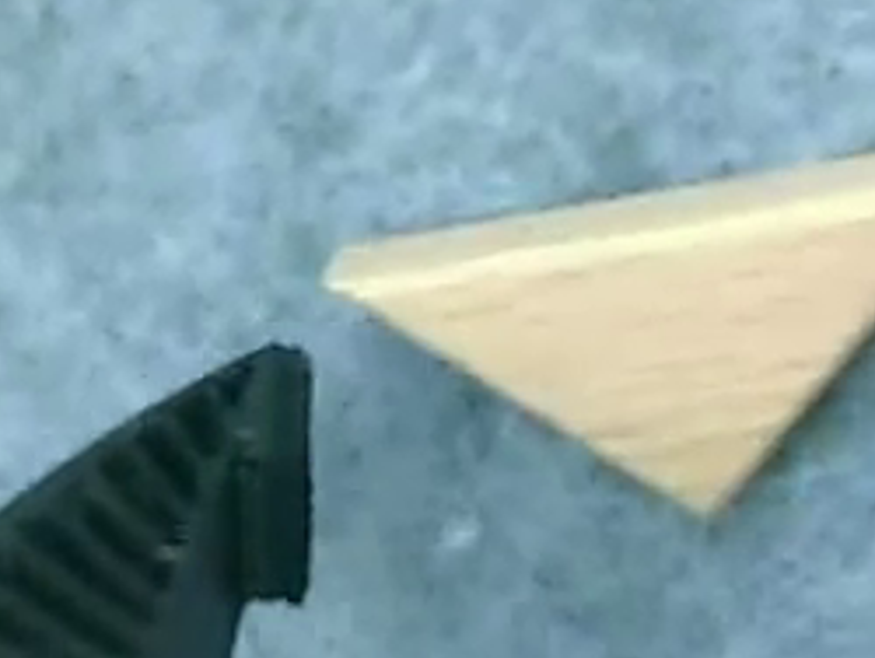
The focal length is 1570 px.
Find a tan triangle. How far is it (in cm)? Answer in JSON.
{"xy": [670, 323], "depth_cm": 11.4}
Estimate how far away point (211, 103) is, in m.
0.124
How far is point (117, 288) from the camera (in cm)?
13.0
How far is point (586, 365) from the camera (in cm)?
11.6
